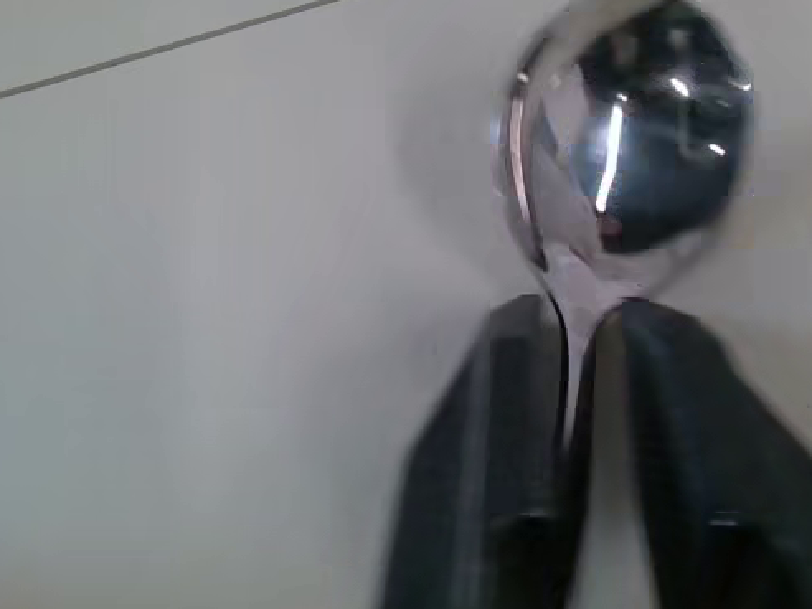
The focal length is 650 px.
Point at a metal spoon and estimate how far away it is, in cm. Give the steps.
Position in the image: (627, 114)
Endpoints: (506, 110), (690, 257)
Span in the image = √((690 - 506)² + (257 - 110)²) = 236 px
True span ≈ 3.7 cm
Depth = focal length × true span / span in the image = 650 × 3.7 / 236 = 10.2 cm
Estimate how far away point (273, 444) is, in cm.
9.5
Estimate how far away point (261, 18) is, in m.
0.14
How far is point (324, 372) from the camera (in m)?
0.10
